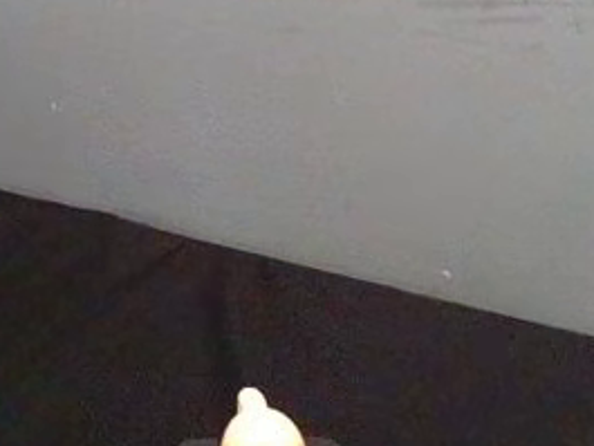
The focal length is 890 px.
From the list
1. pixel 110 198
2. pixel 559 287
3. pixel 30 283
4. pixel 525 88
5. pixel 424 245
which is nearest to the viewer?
pixel 525 88

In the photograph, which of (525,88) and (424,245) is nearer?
(525,88)

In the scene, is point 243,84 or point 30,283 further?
point 30,283

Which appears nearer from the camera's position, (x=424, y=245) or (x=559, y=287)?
(x=559, y=287)

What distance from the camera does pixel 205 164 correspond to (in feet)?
1.781

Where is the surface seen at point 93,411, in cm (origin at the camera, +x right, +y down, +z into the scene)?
(-9.8, 9.1, 42.1)

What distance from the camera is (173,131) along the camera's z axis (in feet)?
1.786

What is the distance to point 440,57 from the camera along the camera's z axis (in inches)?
16.67

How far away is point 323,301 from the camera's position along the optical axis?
0.485 m

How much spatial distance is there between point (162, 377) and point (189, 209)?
154 mm

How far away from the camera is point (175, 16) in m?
0.501

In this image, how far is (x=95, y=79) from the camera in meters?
0.562

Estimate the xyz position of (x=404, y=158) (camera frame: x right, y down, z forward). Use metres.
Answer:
(0.054, -0.034, 0.461)

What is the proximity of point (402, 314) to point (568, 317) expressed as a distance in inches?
3.19

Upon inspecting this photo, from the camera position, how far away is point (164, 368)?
448 mm

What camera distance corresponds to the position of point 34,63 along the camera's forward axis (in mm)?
588

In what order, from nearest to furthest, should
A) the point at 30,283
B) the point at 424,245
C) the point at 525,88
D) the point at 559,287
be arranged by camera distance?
1. the point at 525,88
2. the point at 559,287
3. the point at 424,245
4. the point at 30,283

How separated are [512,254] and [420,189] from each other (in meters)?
0.056

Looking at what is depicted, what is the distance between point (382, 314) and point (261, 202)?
0.109 m

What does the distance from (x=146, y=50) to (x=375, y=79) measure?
0.506 ft

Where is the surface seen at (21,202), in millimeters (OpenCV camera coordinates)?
(-203, -15, 634)

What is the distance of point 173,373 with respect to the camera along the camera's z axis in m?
0.444

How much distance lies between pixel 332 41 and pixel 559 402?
20.3 cm
